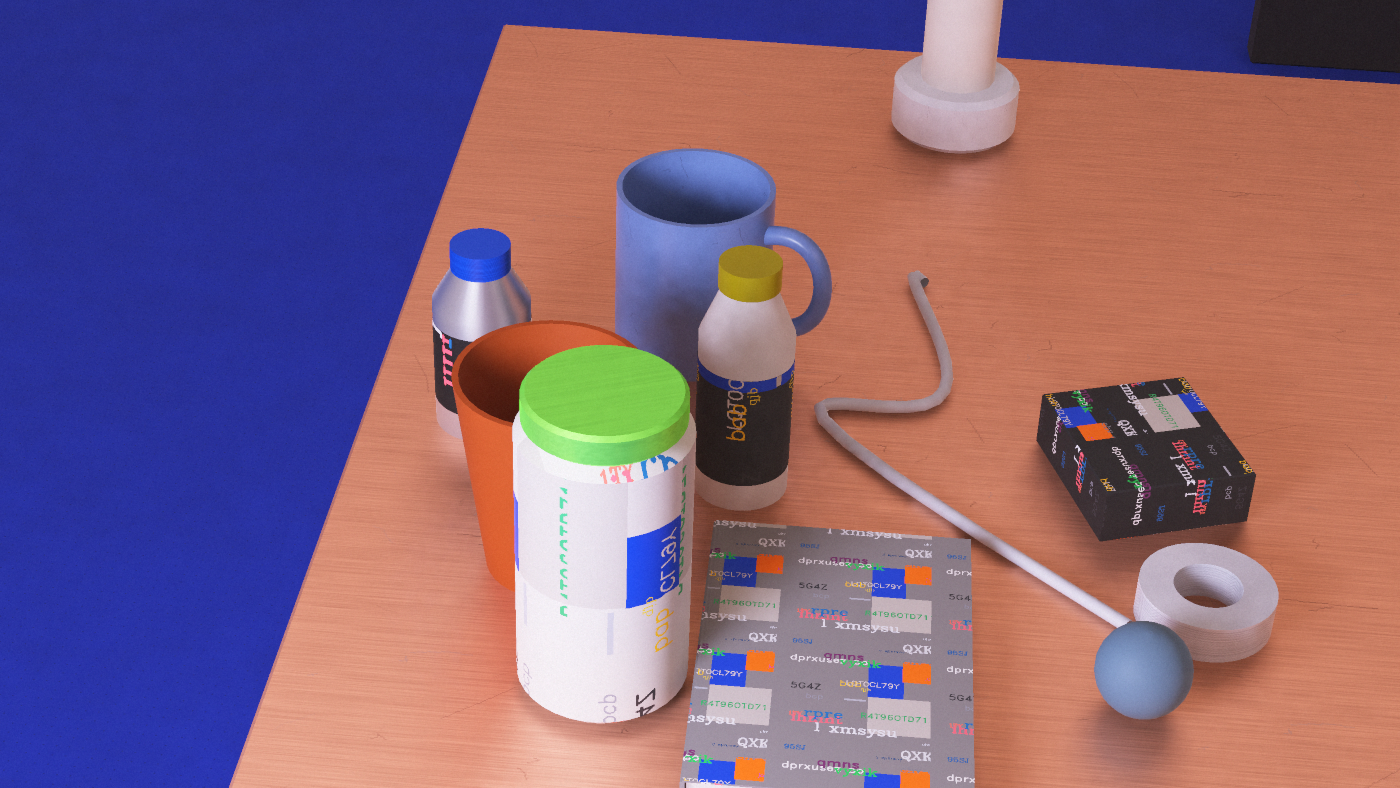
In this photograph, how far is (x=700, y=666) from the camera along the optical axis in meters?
1.036

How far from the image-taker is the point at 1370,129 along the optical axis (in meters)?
1.507

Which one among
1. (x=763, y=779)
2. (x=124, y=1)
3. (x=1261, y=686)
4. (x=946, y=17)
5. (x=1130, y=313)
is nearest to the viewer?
(x=763, y=779)

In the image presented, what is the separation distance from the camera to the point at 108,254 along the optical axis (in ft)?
8.794

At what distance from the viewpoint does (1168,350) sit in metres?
1.288

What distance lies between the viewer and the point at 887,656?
1.045m

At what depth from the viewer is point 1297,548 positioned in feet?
3.762

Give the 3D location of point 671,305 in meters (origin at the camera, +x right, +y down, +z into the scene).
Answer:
(-0.015, -0.046, 1.224)

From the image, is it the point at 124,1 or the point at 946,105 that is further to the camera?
the point at 124,1

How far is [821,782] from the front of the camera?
979mm

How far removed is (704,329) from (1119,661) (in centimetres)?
25.0

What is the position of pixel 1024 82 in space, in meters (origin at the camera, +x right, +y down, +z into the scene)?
(0.211, -0.203, 1.546)

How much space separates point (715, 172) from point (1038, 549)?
0.278m

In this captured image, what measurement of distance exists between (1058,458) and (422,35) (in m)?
2.114

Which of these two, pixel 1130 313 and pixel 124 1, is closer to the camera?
pixel 1130 313

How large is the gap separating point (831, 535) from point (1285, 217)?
1.461 ft

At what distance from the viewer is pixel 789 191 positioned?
141.9 centimetres

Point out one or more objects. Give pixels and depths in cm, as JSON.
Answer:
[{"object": "jar", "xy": [603, 532], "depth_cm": 96.3}, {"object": "bottle", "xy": [745, 384], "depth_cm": 111.6}]
